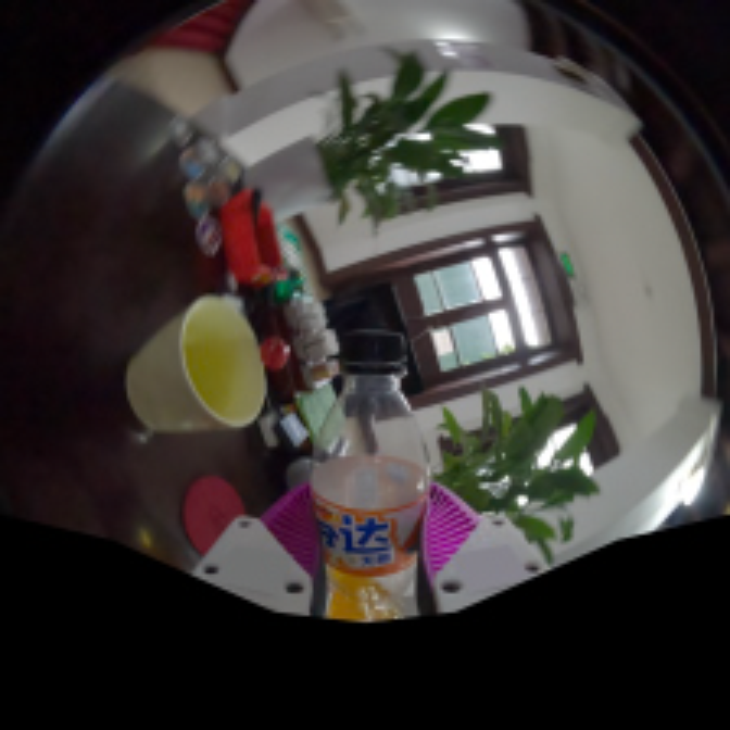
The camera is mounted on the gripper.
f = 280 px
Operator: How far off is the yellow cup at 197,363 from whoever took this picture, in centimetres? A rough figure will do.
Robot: About 21 centimetres.
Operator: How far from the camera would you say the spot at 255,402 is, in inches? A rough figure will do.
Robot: About 8 inches.
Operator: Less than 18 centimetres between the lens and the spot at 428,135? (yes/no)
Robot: No.
